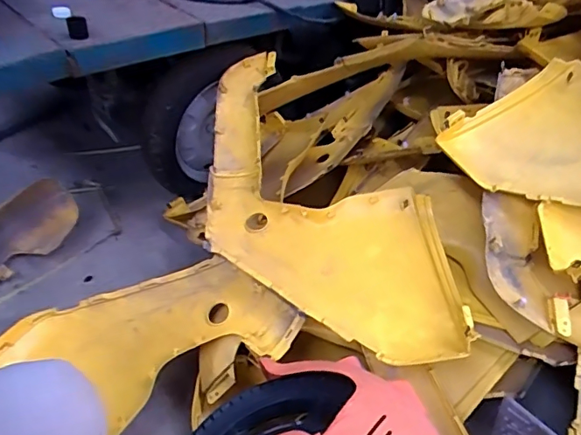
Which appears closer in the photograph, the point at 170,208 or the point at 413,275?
the point at 413,275

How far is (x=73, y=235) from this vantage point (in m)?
1.26

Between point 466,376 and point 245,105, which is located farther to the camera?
point 245,105

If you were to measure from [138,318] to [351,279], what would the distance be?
42.5 centimetres

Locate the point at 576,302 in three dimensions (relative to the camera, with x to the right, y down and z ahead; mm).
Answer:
(492, 147, 823)

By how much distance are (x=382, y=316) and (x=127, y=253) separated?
0.70 meters

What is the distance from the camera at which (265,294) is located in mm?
906

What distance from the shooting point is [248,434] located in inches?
31.15

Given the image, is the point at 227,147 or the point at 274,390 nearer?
the point at 274,390

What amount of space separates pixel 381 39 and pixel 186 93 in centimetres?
47.5

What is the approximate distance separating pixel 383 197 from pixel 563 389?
0.49 meters

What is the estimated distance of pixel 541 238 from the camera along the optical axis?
824 millimetres

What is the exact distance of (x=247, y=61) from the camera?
1272 millimetres

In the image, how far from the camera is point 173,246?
1.27 metres

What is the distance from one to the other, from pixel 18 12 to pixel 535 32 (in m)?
1.11

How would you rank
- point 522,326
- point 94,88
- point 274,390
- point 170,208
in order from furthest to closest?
1. point 170,208
2. point 94,88
3. point 522,326
4. point 274,390

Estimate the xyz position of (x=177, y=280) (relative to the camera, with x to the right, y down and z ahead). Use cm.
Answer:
(-22.1, 12.4, 97.7)

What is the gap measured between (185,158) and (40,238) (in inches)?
15.83

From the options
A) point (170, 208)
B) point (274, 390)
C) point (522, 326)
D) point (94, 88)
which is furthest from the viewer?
point (170, 208)

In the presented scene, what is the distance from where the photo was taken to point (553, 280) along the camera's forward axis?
782mm

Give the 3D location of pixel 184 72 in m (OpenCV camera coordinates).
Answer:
(-0.243, -0.334, 1.144)

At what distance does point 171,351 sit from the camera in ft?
2.91

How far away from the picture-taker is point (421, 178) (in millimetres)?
1027
